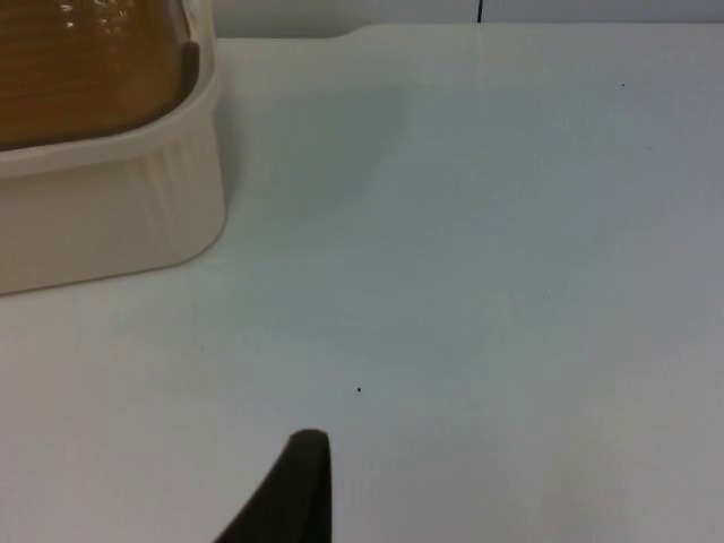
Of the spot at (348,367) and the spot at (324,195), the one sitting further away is the spot at (324,195).
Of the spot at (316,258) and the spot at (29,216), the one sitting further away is the spot at (316,258).
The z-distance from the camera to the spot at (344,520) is 39.5 cm.
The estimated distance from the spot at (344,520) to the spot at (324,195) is 27.3 cm.
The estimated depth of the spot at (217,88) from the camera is 45.0 cm.
